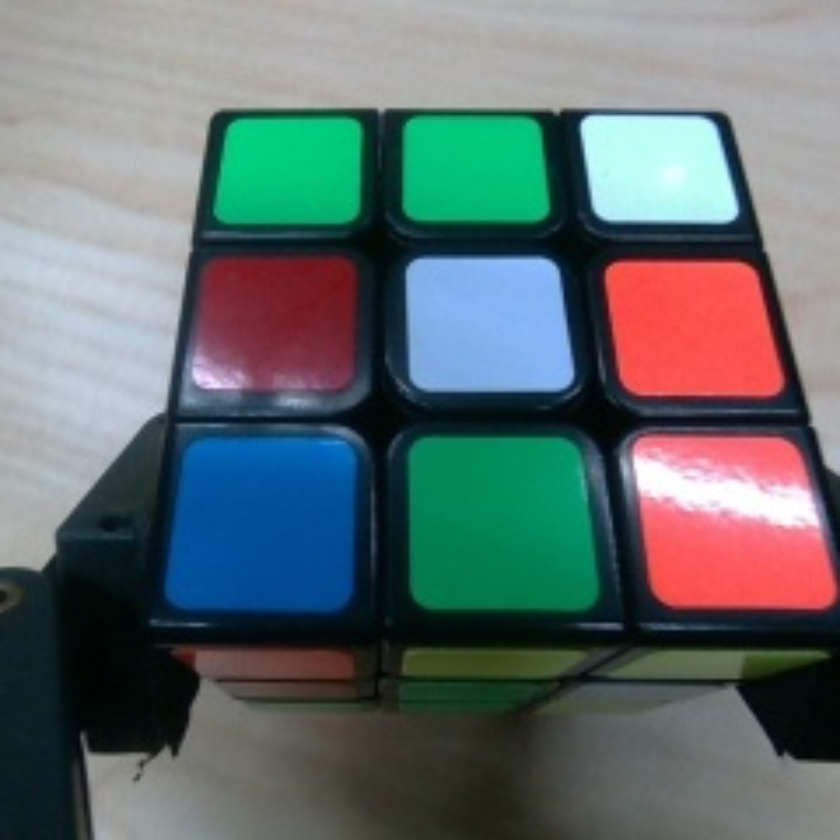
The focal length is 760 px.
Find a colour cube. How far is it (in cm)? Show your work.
Location: (495, 516)
Opposite edges: (171, 409), (808, 415)
Span in the image = sqrt((808 - 171)**2 + (415 - 409)**2) = 637 px
Real span ~ 5.8 cm
Distance = focal length * real span / span in the image = 760 * 5.8 / 637 = 6.9 cm
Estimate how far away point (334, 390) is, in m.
0.070
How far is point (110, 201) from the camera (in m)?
0.172
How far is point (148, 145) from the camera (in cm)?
18.0
